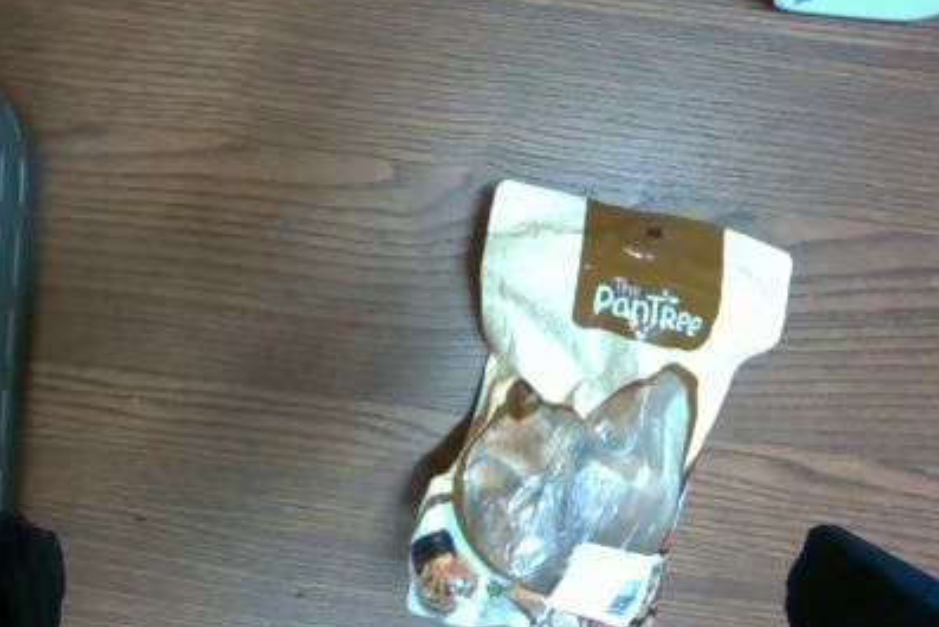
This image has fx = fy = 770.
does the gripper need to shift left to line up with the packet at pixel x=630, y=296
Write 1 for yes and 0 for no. 0
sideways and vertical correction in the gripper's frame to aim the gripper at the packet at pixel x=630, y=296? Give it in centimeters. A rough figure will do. right by 10 centimeters / down by 9 centimeters
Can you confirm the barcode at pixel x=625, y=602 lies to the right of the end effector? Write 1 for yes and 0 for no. 1
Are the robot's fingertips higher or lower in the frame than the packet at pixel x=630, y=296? lower
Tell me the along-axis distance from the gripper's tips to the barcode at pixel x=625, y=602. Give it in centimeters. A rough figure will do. 20 centimeters
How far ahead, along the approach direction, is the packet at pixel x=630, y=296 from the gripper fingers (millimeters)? 244 millimeters
